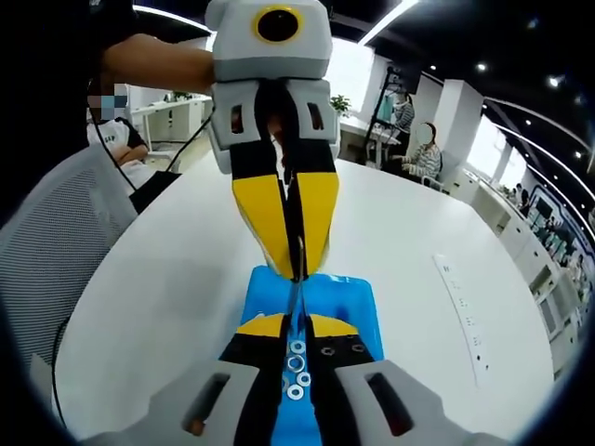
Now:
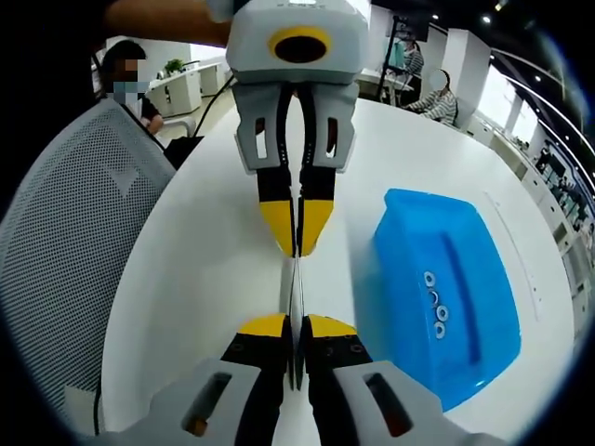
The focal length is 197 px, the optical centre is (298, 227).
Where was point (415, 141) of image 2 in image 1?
[361, 204]
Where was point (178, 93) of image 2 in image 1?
[180, 119]
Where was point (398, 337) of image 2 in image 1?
hidden
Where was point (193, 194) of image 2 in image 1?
[142, 238]
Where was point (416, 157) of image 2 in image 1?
[352, 222]
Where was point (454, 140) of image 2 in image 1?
[416, 199]
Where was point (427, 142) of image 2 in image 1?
[377, 204]
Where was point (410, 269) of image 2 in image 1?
hidden
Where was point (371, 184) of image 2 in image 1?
hidden
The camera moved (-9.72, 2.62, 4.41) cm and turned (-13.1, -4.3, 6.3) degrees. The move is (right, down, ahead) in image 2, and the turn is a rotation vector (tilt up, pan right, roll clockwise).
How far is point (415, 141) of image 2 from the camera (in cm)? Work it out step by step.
Same point in image 1: (361, 204)
Lens distortion: too large to triangulate
Depth by eye ≈ 35.6 cm
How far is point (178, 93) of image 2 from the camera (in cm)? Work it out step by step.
Same point in image 1: (180, 119)
Lens distortion: too large to triangulate
Depth by eye ≈ 213.3 cm
